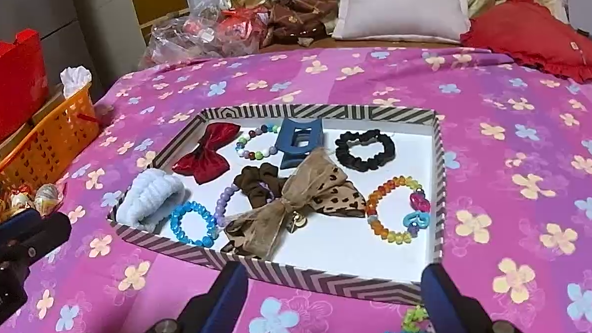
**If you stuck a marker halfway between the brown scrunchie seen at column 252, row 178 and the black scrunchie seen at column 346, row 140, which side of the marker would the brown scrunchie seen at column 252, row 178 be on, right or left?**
left

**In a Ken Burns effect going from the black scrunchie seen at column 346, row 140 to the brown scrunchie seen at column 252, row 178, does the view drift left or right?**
left

